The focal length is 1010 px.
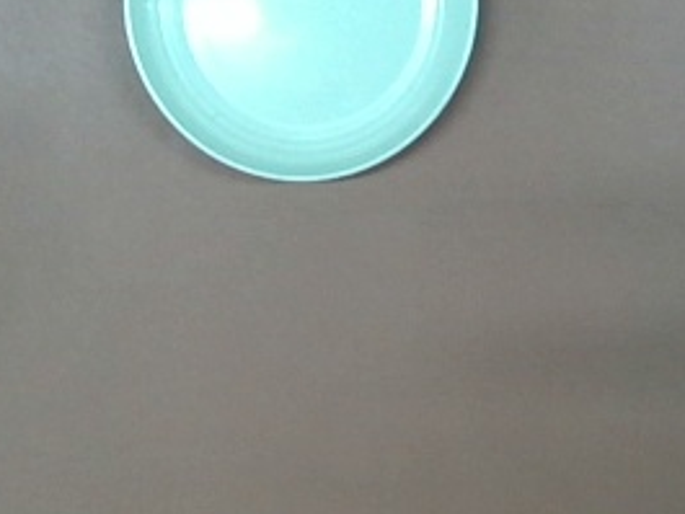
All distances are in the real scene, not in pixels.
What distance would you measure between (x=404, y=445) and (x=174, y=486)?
5.88 inches

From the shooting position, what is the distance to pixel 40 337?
0.624 meters

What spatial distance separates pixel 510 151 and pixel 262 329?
18.6cm

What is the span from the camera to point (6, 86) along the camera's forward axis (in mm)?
599

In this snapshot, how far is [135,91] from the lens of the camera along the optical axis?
1.963 ft

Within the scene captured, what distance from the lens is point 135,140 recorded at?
603mm

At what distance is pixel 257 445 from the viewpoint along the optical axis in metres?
0.633

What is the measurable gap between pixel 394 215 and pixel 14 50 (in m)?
0.246

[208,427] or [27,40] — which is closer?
[27,40]

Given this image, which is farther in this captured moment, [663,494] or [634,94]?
[663,494]

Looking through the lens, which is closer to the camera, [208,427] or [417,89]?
[417,89]

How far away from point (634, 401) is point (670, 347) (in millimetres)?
41

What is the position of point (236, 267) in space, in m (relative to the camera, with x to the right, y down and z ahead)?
(-0.065, 0.006, 0.614)

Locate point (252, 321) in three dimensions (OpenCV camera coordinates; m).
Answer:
(-0.056, 0.040, 0.620)

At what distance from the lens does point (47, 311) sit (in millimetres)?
621

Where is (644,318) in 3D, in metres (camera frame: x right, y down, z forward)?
(0.187, 0.038, 0.617)

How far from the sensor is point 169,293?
618mm

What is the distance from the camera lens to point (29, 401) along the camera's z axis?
631 millimetres

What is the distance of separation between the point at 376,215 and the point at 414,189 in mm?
28

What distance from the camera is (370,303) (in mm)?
617
